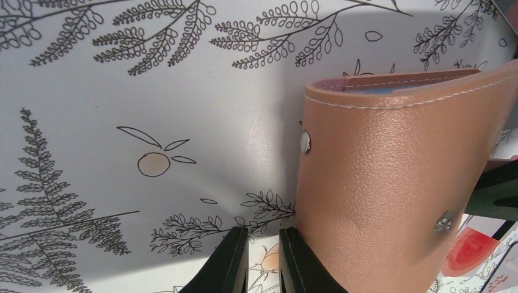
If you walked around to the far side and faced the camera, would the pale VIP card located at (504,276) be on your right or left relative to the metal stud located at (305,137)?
left

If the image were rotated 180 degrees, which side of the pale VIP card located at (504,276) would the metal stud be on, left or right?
right

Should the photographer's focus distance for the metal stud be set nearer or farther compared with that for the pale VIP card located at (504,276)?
nearer

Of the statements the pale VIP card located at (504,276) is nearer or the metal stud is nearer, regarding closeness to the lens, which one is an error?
the pale VIP card is nearer

